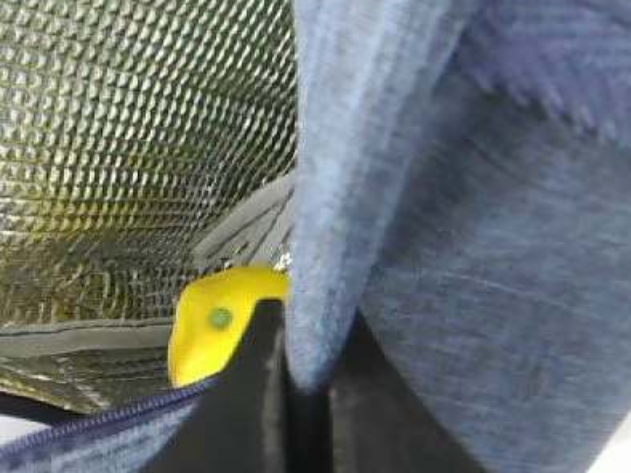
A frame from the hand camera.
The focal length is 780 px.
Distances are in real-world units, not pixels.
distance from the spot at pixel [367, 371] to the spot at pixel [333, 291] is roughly one centimetre
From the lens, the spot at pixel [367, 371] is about nine centimetres away.
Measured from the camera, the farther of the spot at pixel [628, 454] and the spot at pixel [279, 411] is the spot at pixel [628, 454].
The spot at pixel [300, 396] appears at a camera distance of ten centimetres.
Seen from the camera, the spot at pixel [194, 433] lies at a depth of eight centimetres.
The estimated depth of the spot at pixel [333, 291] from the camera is ten centimetres.
